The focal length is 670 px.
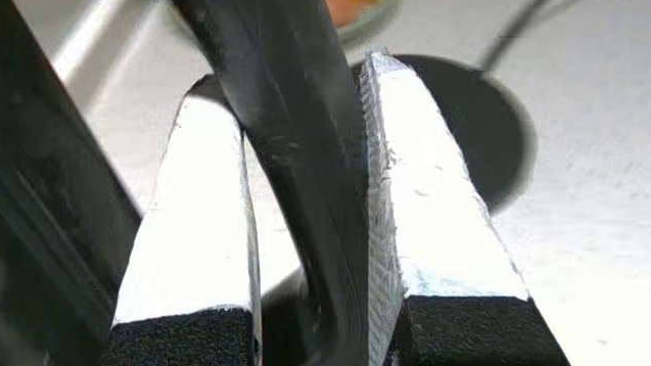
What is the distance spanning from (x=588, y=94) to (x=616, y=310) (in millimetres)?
183

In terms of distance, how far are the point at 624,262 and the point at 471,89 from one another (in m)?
0.16

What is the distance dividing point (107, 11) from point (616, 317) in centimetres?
39.8

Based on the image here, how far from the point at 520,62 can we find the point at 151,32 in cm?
29.7

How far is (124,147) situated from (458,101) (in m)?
0.24

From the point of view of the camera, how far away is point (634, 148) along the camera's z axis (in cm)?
48.1

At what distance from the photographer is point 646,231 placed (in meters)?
0.43

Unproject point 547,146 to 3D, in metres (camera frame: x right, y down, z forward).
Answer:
(0.150, -0.026, 0.479)

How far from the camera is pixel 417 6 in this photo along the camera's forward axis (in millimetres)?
587

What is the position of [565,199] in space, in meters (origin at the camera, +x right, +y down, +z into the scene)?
(0.150, 0.009, 0.448)

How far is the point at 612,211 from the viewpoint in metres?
0.44

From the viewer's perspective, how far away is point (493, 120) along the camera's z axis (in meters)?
0.49

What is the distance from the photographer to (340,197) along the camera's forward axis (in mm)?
119

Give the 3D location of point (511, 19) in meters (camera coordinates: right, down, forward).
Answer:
(0.155, -0.138, 0.575)

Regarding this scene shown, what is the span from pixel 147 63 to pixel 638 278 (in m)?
0.36

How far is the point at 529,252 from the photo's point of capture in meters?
0.42

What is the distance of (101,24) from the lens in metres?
0.48

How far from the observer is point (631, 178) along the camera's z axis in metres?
0.46
